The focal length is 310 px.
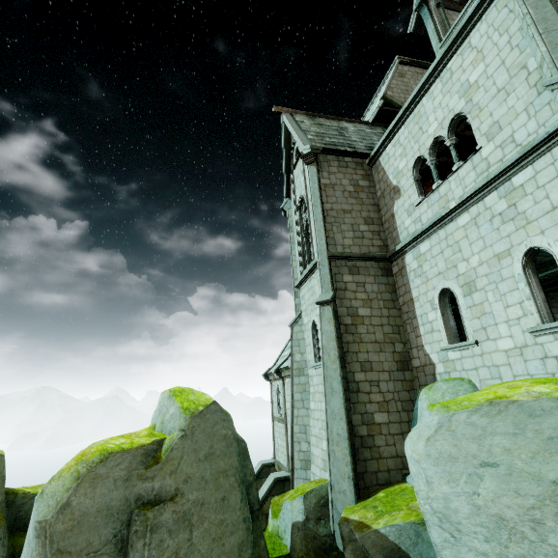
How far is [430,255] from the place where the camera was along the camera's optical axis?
1121cm

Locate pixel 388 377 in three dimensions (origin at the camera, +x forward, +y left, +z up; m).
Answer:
(11.66, -4.15, -3.74)

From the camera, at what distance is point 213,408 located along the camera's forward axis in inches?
306

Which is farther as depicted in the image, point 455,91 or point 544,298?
point 455,91

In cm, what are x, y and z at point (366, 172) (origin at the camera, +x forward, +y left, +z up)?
(1524, -433, 527)

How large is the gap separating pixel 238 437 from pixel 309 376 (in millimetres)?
6606

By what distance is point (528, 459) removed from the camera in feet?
17.6

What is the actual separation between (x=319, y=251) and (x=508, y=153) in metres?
6.93

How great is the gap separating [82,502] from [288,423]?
47.3ft

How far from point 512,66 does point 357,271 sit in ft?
25.5

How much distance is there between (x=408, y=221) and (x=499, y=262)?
4406mm

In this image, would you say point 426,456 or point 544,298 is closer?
point 426,456

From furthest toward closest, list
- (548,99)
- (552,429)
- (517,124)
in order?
(517,124) > (548,99) > (552,429)

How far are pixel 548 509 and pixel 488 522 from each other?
3.06 ft

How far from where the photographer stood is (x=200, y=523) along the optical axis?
640 cm

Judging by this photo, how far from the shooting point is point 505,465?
17.9ft

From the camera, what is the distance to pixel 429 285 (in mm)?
11235

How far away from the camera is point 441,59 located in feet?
34.7

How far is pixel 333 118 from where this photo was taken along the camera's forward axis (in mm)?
18905

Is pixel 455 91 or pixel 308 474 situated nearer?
pixel 455 91

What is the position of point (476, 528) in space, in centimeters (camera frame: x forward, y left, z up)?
(527, -338, -426)

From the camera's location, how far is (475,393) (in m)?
7.38

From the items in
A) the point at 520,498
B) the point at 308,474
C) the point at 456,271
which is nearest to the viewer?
the point at 520,498
